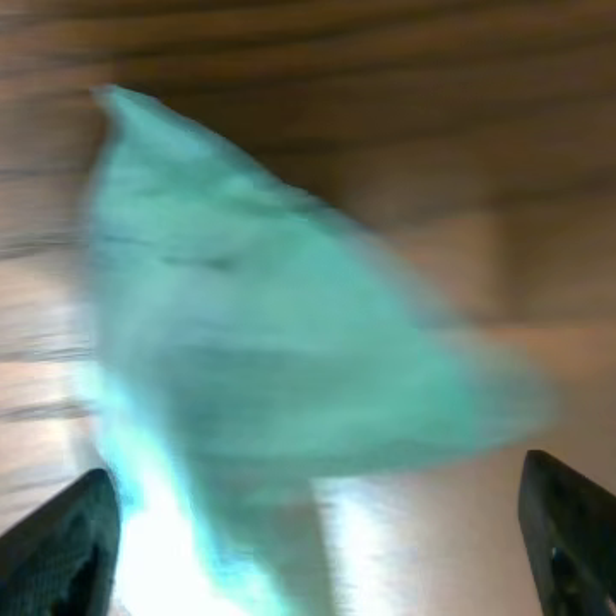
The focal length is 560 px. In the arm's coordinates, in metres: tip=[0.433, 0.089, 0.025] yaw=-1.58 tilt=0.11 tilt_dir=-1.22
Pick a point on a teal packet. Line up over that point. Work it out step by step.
Teal packet: pixel (271, 382)
Spot straight below the gripper: (288, 400)
Offset right in the picture ≈ -0.004 m
Offset up in the picture ≈ 0.005 m
Picture right, in the arm's axes = (cos(yaw), sin(yaw)) = (cos(-1.58), sin(-1.58)) = (-0.009, -1.000)
Picture up, in the arm's axes = (-sin(yaw), cos(yaw)) = (1.000, -0.009)
Move = offset right × picture right + offset up × picture up = -0.004 × (-0.009, -1.000) + 0.005 × (1.000, -0.009) = (0.005, 0.004) m
Target = tip + move = (0.433, 0.089) + (0.005, 0.004) = (0.438, 0.093) m
Distance to move = √(0.005² + 0.004²) = 0.006 m
Lined up before the move (within 0.02 m)? 0.006 < 0.02, so yes
